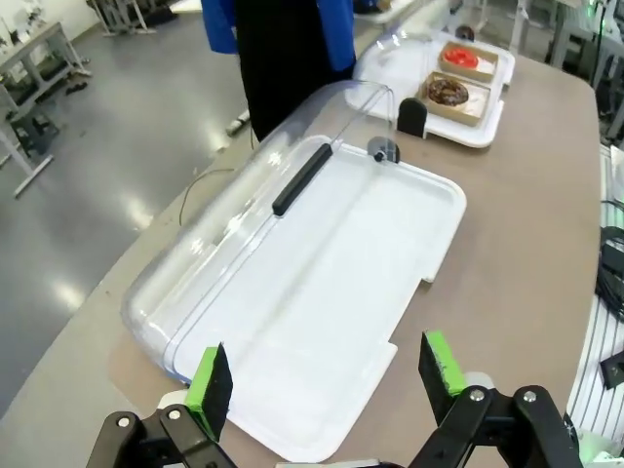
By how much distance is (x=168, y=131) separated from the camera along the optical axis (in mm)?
2258

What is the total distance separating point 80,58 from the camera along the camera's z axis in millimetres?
3504

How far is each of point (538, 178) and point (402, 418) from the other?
18.84 inches

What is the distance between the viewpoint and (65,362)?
1336mm

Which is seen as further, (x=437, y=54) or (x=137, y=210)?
(x=137, y=210)

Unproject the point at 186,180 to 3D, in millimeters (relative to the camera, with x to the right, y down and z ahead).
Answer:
(-726, -338, 1953)

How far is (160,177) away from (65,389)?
1.33 meters

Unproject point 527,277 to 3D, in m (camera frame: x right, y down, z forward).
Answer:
(0.318, 0.056, 0.450)

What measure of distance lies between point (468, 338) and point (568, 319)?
167 millimetres

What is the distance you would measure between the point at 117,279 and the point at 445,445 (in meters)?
1.80

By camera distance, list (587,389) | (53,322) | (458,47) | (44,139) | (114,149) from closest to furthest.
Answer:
1. (587,389)
2. (458,47)
3. (53,322)
4. (114,149)
5. (44,139)

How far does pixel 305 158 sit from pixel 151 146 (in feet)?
7.25

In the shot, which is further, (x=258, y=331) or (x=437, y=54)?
(x=437, y=54)

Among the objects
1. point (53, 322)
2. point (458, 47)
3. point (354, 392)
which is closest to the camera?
point (354, 392)

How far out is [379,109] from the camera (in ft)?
1.51

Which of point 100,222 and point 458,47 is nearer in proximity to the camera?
point 458,47

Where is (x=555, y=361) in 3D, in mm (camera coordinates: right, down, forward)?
(329, 165, 377)

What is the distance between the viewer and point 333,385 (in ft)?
1.30

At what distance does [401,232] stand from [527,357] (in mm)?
257

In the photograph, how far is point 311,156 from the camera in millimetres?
338

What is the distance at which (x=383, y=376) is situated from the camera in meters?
0.41

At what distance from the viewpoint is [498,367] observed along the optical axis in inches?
15.28

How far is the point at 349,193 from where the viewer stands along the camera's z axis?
0.56 metres
